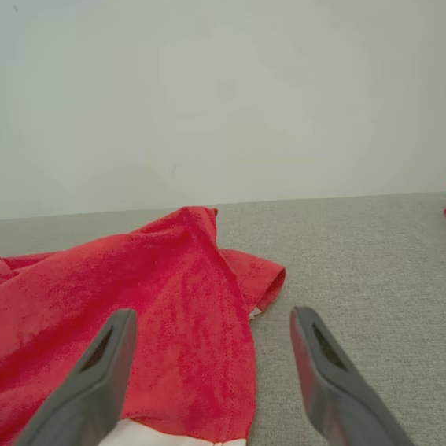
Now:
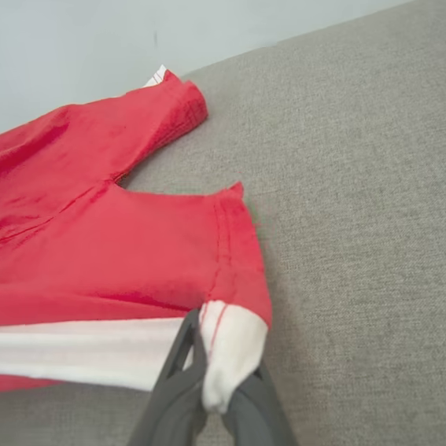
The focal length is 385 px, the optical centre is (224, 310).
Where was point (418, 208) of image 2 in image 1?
[409, 357]
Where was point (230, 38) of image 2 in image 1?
[237, 185]
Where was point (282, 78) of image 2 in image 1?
[291, 230]
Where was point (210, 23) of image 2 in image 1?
[224, 171]
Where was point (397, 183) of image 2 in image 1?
[391, 334]
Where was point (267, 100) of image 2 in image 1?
[279, 245]
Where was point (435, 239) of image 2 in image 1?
[424, 385]
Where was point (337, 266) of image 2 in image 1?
hidden
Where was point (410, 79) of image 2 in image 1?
[396, 255]
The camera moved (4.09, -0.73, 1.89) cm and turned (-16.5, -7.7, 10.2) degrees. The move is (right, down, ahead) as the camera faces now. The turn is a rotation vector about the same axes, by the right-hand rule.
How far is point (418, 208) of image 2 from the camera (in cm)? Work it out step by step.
Match in image 1: (409, 357)
Lens distortion: small
With the camera's turn undone = (409, 357) rotated by (16.5, 7.7, -10.2) degrees = (478, 203)
Shift in x = 478 - 418 = 60 px
Pixels from centre = 478 - 224 = 254 px
Depth = (focal length * move right - pixels from centre * move ahead) / shift = (385 * 4.09 - 254 * 1.89) / 60 = (1574.65 - 480.06) / 60 = 1094.59 / 60 = 18.2 cm
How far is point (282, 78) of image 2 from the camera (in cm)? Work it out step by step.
Match in image 1: (291, 230)
Lens distortion: small
With the camera's turn undone = (291, 230) rotated by (16.5, 7.7, -10.2) degrees = (329, 81)
Shift in x = 329 - 282 = 47 px
Pixels from centre = 329 - 224 = 105 px
Depth = (focal length * move right - pixels from centre * move ahead) / shift = (385 * 4.09 - 105 * 1.89) / 47 = (1574.65 - 198.45) / 47 = 1376.2 / 47 = 29.3 cm
